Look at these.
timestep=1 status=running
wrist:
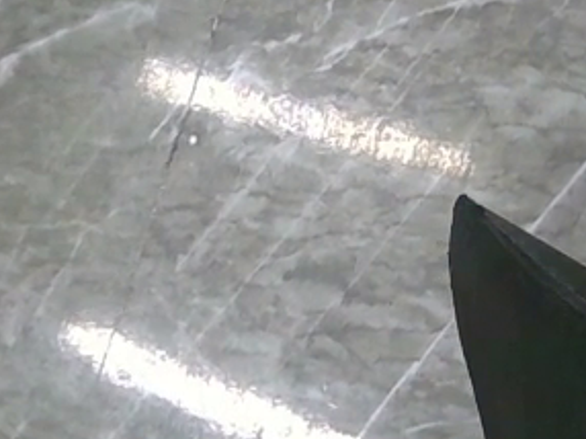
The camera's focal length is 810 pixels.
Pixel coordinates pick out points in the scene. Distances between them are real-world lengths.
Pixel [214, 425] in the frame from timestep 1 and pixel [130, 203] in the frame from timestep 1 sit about 11 centimeters from each other.
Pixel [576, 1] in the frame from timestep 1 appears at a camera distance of 32 centimeters.
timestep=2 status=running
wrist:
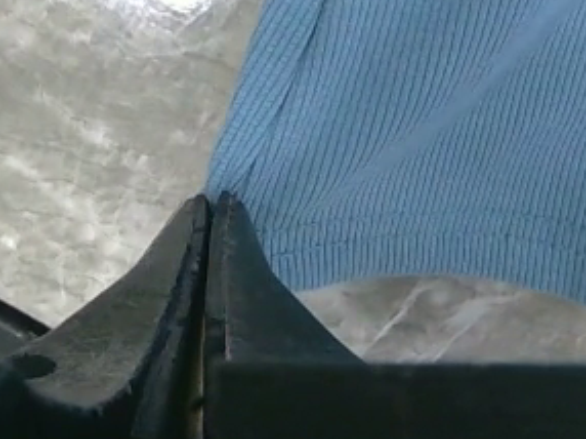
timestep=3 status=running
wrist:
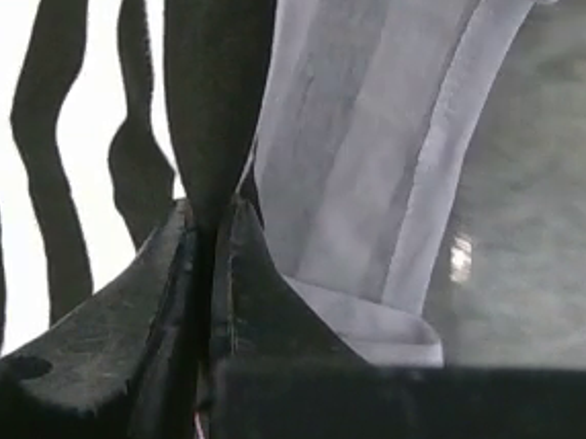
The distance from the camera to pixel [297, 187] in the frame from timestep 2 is 17 centimeters.
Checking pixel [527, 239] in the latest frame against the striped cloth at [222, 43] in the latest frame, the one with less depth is the striped cloth at [222, 43] in the latest frame.
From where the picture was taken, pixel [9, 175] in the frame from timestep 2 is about 19 centimeters away.
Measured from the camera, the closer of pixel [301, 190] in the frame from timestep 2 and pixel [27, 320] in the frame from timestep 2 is pixel [301, 190] in the frame from timestep 2.
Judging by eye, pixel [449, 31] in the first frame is 34 centimeters from the camera.
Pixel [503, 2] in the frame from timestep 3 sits 20 centimeters from the camera.
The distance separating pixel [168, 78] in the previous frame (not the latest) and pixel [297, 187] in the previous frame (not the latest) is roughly 4 centimeters.
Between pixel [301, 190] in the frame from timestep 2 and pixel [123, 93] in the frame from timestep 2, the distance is 5 centimeters.
